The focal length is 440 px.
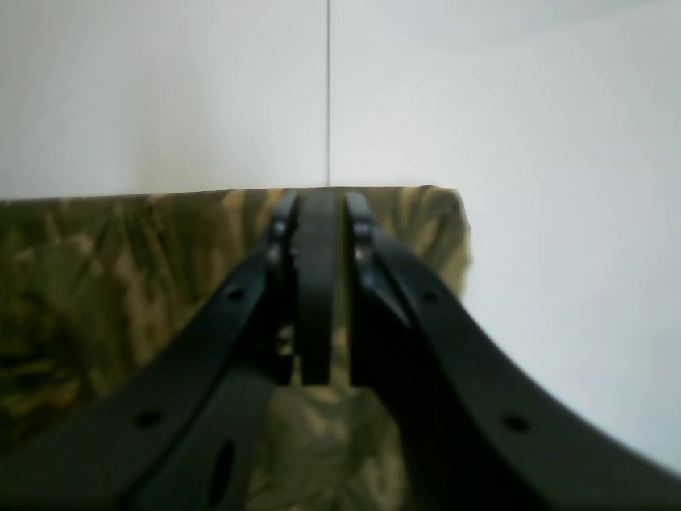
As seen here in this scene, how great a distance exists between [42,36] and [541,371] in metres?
0.422

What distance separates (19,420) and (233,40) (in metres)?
0.289

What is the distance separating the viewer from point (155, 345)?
255 mm

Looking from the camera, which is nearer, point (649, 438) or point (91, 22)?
point (649, 438)

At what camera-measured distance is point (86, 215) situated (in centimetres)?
27.8

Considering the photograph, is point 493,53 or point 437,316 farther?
point 493,53

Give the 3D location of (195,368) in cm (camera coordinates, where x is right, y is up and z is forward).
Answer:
(-2.2, -1.7, 6.6)

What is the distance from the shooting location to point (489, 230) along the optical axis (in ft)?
0.884

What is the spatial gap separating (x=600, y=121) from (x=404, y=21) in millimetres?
141

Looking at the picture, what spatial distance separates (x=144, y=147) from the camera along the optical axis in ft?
1.002

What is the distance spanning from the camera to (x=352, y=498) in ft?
0.795

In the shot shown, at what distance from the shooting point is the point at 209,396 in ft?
0.202

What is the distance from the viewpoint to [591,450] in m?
0.053

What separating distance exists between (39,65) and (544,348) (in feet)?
1.323

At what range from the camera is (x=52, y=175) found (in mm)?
309

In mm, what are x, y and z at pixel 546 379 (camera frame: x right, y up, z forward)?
(116, -70, 251)

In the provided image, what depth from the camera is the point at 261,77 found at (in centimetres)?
30.6

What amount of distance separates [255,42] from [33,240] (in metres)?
0.201

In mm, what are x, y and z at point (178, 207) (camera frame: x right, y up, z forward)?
(-98, 29, 266)

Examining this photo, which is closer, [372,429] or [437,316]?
[437,316]

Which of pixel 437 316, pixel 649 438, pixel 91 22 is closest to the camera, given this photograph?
pixel 437 316

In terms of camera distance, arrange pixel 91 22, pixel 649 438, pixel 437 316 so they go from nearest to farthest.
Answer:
1. pixel 437 316
2. pixel 649 438
3. pixel 91 22
